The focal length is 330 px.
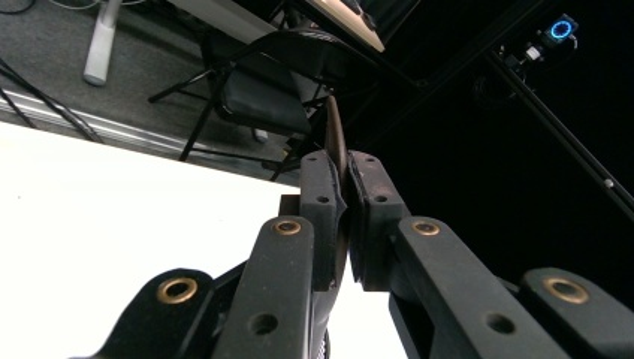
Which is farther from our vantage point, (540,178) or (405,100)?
(405,100)

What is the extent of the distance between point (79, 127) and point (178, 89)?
342 millimetres

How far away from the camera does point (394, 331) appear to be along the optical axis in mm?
523

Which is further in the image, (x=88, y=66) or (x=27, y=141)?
(x=88, y=66)

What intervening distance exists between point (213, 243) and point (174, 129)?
43.45 inches

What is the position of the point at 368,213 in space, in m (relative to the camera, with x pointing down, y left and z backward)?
(0.009, -0.013, -0.084)

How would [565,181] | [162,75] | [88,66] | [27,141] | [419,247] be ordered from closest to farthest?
[419,247], [27,141], [565,181], [88,66], [162,75]

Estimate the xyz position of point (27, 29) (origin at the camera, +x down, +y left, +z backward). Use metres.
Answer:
(-0.541, 1.041, -1.162)

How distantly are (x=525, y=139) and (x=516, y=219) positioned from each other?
28.0 cm

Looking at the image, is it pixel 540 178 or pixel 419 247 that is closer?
pixel 419 247

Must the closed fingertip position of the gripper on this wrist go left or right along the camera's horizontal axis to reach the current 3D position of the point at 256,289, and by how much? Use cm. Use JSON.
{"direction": "left", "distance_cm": 2.0}

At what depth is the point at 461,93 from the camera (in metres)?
1.327

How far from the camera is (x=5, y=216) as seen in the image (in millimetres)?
275

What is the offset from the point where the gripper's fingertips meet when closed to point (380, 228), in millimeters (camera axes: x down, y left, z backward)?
(5, -7, 29)

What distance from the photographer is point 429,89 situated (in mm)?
1328

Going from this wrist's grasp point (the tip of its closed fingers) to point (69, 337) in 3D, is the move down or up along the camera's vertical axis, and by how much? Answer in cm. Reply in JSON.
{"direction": "down", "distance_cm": 11.9}

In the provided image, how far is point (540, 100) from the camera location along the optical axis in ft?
3.558

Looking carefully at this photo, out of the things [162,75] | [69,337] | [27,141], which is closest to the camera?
[69,337]

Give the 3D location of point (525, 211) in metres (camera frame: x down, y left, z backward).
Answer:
(0.110, -0.713, -1.102)

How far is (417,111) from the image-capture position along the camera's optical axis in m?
1.404

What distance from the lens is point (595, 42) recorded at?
40.63 inches

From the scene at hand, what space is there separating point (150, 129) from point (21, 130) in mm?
997

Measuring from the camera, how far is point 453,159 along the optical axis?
1316mm

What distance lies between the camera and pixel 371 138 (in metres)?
1.541

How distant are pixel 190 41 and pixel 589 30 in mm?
1783

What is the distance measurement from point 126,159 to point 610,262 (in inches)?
48.27

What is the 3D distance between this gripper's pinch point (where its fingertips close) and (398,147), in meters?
1.460
